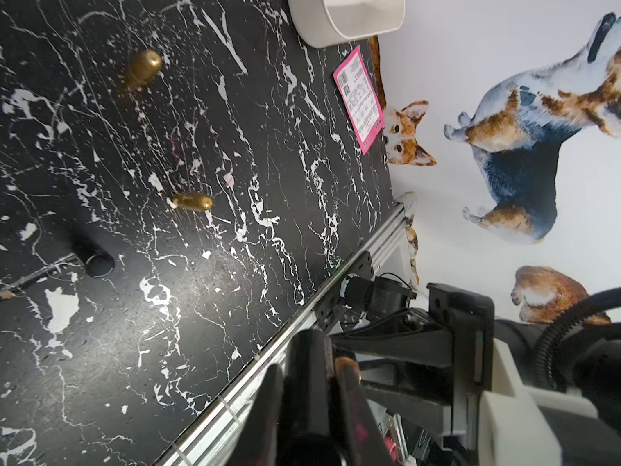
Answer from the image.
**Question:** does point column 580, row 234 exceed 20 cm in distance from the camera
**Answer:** yes

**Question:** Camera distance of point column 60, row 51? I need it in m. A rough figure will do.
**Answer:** In camera coordinates, point column 60, row 51 has a depth of 0.25 m.

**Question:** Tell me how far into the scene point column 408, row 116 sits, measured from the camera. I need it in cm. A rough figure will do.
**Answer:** The distance between the lens and point column 408, row 116 is 64 cm.

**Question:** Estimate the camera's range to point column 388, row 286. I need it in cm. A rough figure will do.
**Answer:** Point column 388, row 286 sits 50 cm from the camera.

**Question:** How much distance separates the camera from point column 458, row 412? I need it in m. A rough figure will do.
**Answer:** Point column 458, row 412 is at a depth of 0.17 m.

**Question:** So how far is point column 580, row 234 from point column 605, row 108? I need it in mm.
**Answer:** Between point column 580, row 234 and point column 605, row 108, the distance is 223 mm.

